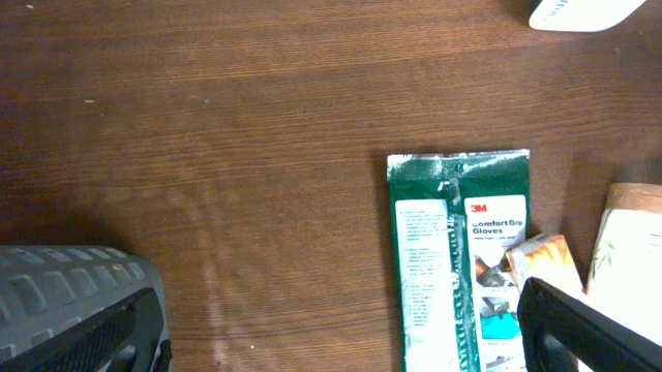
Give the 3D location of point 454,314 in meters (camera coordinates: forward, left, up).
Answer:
(0.319, -0.116, -0.122)

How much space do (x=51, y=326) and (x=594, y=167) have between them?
1.538 ft

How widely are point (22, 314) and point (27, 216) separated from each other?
227 mm

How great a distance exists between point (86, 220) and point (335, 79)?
0.980 ft

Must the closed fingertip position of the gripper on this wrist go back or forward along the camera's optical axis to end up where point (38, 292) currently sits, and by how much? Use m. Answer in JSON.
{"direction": "forward", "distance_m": 0.103}

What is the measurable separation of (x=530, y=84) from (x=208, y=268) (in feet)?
1.261

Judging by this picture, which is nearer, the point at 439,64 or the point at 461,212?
the point at 461,212

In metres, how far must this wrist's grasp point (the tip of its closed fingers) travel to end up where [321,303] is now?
0.254

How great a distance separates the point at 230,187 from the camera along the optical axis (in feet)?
1.135

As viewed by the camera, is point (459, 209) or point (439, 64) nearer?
point (459, 209)

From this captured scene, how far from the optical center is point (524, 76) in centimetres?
35.1

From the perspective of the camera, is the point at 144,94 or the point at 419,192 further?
the point at 144,94

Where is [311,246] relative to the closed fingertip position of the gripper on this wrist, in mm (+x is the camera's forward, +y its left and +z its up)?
(244, 20, -27)

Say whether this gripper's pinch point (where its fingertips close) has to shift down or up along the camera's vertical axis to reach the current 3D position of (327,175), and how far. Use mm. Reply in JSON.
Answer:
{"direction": "up", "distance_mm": 45}

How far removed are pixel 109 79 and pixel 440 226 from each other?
38.0 cm

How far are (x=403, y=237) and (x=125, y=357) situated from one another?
0.270 m

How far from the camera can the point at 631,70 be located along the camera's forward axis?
1.148 ft

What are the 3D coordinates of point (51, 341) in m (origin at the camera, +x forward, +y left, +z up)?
(0.064, 0.055, -0.030)

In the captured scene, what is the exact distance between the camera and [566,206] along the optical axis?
1.113 feet

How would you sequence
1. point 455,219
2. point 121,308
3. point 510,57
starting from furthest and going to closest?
point 510,57
point 455,219
point 121,308

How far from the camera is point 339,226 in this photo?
341 millimetres

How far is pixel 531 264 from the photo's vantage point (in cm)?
29.7

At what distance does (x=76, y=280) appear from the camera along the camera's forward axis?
0.232 metres

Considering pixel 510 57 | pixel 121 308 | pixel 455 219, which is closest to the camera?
pixel 121 308

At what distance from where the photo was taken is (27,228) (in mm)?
345

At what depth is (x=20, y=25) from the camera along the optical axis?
36.5 centimetres

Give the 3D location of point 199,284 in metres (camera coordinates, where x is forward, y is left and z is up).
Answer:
(0.338, 0.135, -0.099)
